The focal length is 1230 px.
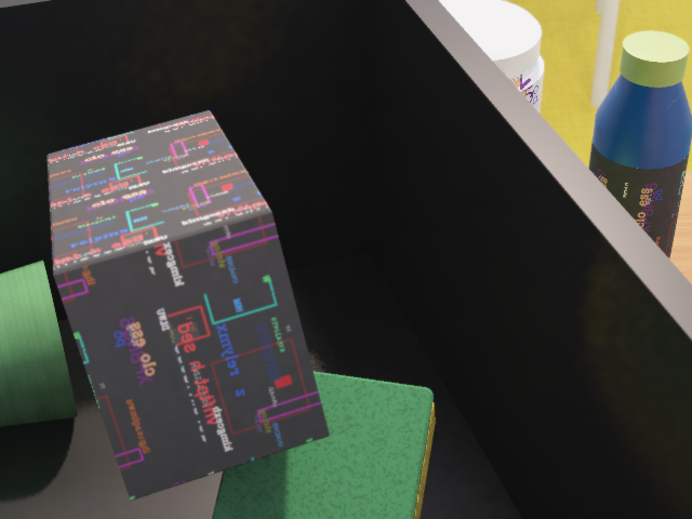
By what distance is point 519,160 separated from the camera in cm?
42.8

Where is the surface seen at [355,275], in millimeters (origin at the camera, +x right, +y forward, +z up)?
(5, 632, -8)

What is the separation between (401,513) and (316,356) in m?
0.186

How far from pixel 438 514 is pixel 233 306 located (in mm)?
191

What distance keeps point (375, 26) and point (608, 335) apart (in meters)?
0.220

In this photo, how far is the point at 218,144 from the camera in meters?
0.419

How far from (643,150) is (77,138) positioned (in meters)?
0.258

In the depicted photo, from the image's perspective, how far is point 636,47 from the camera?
56.0 cm

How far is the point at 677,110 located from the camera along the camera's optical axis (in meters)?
0.565

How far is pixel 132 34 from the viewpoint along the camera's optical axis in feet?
1.744

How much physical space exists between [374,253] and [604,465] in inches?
9.63

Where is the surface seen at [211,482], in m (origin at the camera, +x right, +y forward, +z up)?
(-0.057, 0.523, -0.094)

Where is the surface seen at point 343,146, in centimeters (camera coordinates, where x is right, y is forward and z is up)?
(-0.1, 60.2, 5.5)

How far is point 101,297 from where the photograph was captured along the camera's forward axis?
1.129ft

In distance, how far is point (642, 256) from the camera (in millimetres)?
369

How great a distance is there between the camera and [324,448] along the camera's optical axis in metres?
0.417

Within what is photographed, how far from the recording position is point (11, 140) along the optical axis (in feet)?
1.780
